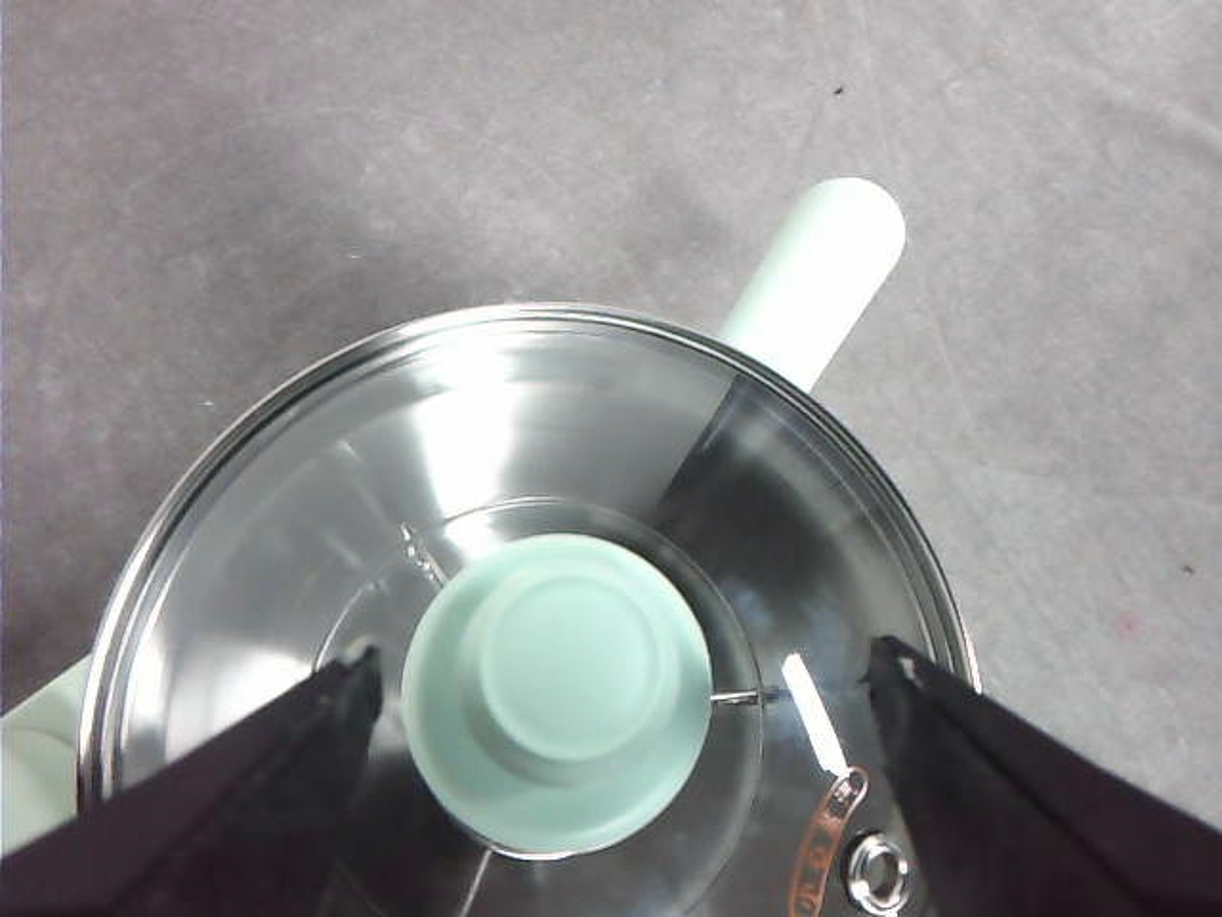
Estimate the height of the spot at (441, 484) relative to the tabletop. around 13 cm
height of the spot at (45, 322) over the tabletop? around 0 cm
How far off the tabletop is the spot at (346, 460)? around 14 cm
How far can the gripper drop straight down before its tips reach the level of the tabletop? around 18 cm
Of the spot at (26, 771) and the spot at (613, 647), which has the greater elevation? the spot at (613, 647)
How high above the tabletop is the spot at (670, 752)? around 17 cm
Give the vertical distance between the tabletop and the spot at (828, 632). around 14 cm
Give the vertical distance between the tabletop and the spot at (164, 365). around 0 cm
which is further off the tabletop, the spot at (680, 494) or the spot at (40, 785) the spot at (680, 494)
